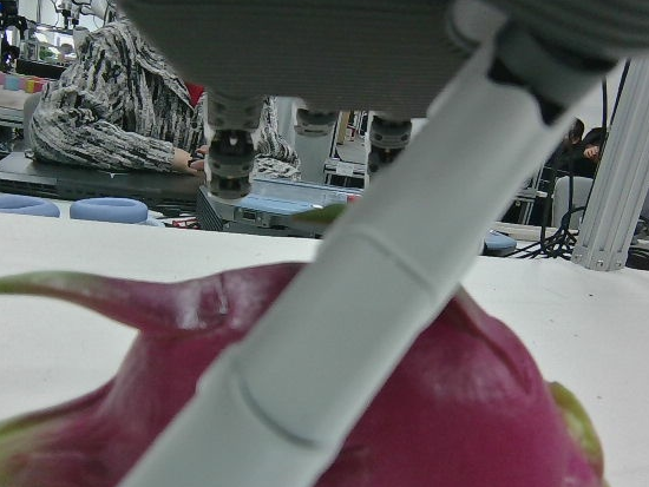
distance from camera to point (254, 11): 8.1 cm
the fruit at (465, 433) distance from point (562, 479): 2.5 cm
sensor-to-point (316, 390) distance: 6.4 cm
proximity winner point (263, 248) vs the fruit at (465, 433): the fruit at (465, 433)
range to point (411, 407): 9.3 cm
